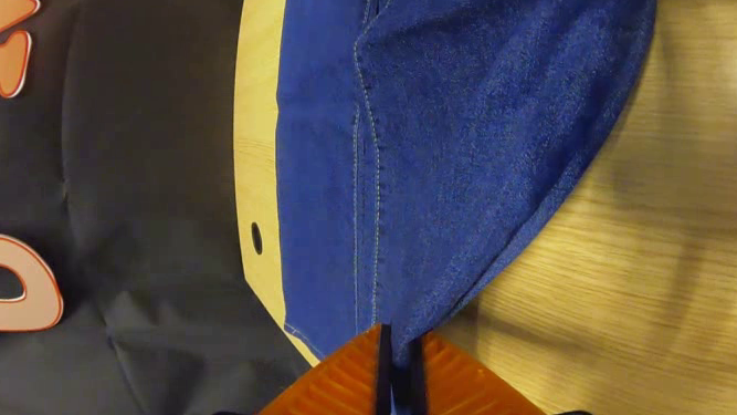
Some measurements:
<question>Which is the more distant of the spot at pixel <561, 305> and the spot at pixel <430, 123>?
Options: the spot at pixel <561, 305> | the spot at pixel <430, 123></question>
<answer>the spot at pixel <430, 123></answer>
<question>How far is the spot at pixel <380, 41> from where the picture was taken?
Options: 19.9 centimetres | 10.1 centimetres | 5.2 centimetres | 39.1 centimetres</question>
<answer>19.9 centimetres</answer>
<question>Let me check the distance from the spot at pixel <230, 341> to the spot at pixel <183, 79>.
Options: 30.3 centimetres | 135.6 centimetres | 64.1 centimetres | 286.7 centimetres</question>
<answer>64.1 centimetres</answer>
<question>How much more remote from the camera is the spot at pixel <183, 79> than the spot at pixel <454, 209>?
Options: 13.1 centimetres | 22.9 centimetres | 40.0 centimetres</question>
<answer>40.0 centimetres</answer>
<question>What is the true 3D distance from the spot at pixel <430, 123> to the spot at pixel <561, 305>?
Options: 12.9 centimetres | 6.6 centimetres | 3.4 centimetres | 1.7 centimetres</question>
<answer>12.9 centimetres</answer>
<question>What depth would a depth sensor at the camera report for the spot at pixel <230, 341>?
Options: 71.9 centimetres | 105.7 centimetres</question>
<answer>71.9 centimetres</answer>
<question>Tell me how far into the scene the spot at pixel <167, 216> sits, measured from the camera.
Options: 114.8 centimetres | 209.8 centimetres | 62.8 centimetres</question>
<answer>62.8 centimetres</answer>
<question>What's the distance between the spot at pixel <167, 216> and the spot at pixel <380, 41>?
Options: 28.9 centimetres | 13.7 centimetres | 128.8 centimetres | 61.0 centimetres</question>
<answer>61.0 centimetres</answer>
